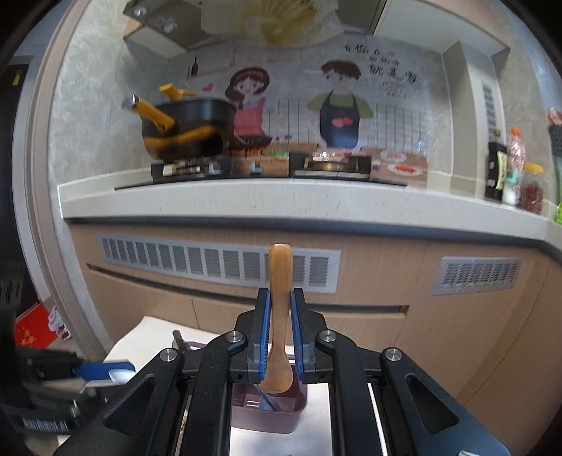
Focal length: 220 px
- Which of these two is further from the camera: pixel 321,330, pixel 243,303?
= pixel 243,303
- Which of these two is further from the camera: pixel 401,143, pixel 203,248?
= pixel 401,143
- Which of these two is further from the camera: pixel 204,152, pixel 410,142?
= pixel 410,142
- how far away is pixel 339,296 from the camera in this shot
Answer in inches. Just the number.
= 14
